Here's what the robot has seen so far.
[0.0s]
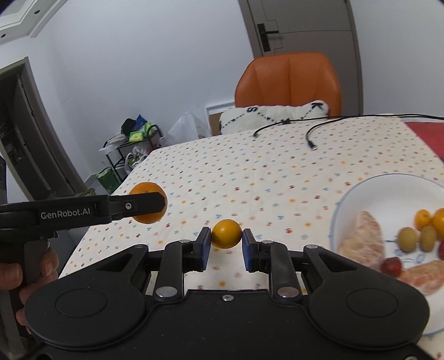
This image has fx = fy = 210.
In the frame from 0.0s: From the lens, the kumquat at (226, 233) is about 13.2 centimetres away.
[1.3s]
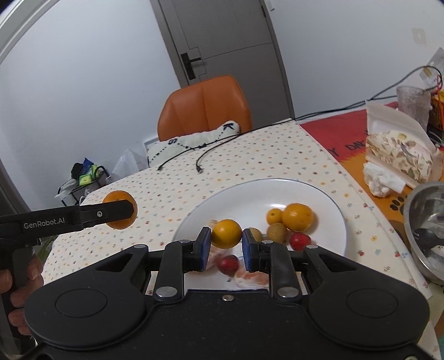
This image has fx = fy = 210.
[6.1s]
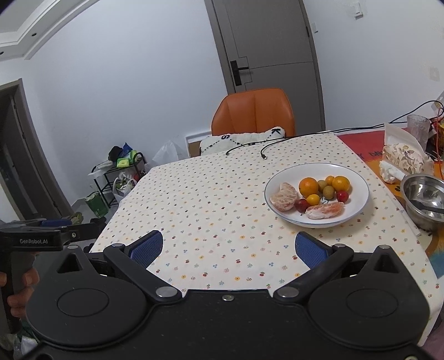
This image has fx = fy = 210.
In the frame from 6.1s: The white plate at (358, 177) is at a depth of 36.2 centimetres.
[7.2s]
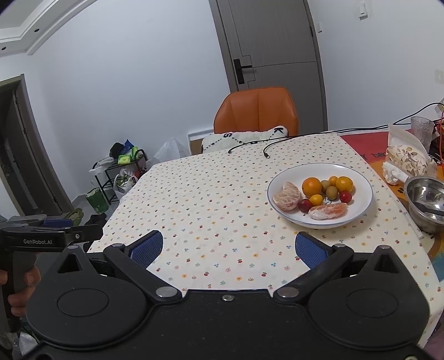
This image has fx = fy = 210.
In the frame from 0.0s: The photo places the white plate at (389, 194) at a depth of 20.4 centimetres.
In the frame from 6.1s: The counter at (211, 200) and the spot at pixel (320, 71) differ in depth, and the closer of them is the counter at (211, 200).
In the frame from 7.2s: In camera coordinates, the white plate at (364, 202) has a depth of 31.1 centimetres.
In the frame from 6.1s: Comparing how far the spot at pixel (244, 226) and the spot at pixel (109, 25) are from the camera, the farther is the spot at pixel (109, 25).
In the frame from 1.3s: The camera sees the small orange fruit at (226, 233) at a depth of 13.1 centimetres.
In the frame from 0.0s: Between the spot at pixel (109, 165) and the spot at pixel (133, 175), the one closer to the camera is the spot at pixel (133, 175).
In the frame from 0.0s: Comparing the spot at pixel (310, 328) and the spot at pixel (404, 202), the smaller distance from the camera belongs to the spot at pixel (310, 328).
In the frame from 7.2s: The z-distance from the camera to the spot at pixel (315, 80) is 163.4 centimetres.
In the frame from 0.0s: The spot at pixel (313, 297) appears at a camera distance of 5.1 centimetres.
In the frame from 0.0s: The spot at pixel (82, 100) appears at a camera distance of 176.0 centimetres.
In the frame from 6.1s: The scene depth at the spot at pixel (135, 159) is 190.2 centimetres.
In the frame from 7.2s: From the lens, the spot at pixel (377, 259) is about 6.7 centimetres away.
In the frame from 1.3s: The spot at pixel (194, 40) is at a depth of 134.7 centimetres.
